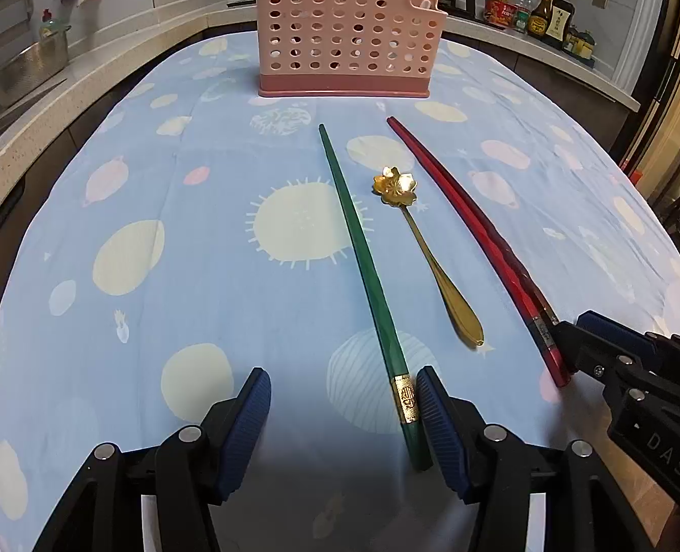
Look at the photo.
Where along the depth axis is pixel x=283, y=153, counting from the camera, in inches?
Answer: That's 8.2 inches.
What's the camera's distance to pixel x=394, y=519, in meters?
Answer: Approximately 0.089 meters.
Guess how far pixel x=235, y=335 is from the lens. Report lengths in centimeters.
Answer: 13.0 centimeters.
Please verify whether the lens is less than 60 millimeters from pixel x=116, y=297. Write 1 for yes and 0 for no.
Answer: 0
